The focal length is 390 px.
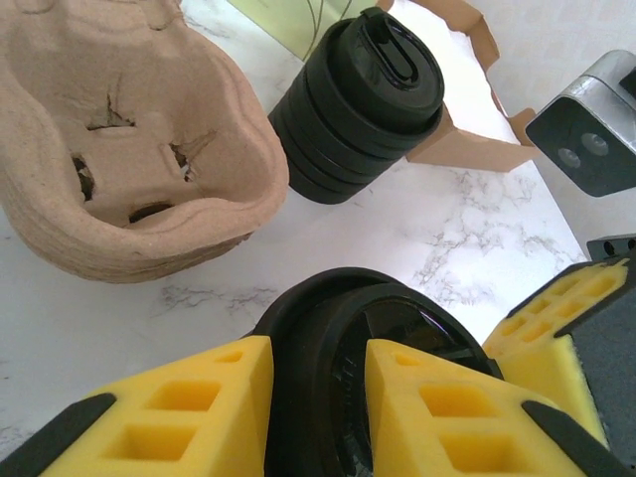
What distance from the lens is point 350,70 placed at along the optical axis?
8.23 inches

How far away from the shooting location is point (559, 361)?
10.8 cm

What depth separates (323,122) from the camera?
22.9 cm

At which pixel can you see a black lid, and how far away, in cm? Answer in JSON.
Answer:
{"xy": [397, 333], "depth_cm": 11.3}

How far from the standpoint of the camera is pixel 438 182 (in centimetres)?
39.3

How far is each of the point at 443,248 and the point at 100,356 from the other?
282 mm

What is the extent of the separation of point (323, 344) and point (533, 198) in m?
0.516

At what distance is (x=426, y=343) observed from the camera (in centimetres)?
11.7

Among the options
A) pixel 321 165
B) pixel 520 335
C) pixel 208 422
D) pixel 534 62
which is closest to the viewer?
pixel 208 422

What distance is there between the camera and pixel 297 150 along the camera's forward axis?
25.3cm

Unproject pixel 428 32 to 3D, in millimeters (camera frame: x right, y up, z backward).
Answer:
(131, 238, -449)

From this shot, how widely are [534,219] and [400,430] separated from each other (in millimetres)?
508

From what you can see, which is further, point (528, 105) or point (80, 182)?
point (528, 105)

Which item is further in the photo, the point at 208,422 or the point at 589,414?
the point at 589,414

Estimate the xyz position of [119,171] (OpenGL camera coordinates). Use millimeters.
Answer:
(-88, 29, -174)

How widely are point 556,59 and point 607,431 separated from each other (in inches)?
25.14

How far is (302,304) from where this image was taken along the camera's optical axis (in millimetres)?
112

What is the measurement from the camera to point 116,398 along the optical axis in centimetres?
6.3
